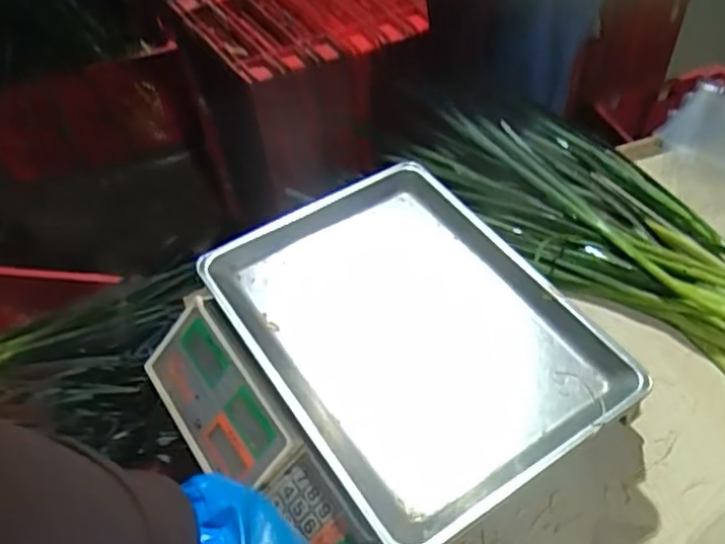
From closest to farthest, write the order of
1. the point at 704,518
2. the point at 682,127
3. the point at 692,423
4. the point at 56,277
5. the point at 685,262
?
the point at 704,518, the point at 692,423, the point at 685,262, the point at 682,127, the point at 56,277

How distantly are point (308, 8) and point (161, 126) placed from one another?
787 millimetres

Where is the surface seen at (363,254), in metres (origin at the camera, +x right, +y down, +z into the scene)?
(0.002, -0.015, 0.642)

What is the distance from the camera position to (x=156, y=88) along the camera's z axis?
1918mm

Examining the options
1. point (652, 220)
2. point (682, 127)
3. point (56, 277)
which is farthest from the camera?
point (56, 277)

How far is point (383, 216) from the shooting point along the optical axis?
0.658 meters

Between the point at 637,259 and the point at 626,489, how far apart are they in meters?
0.237

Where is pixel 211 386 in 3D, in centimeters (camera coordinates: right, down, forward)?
(-13.2, 10.2, 59.7)

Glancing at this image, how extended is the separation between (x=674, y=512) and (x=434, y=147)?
20.03 inches

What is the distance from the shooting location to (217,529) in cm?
30.6

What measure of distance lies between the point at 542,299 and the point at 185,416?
33.0 centimetres

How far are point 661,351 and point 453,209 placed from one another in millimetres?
248

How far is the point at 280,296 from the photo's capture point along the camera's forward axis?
0.641 meters

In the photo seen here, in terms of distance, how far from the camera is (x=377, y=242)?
64.4 cm

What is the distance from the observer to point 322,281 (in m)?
0.644

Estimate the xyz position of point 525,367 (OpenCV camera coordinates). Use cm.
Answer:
(16.7, 9.7, 66.5)

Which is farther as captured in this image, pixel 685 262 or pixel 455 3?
pixel 455 3

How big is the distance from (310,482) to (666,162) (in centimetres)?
60.8

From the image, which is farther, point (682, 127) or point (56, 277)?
point (56, 277)

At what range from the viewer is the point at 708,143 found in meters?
0.839

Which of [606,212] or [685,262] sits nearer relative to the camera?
[685,262]

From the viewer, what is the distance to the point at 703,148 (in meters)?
0.836

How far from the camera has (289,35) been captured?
139.7cm
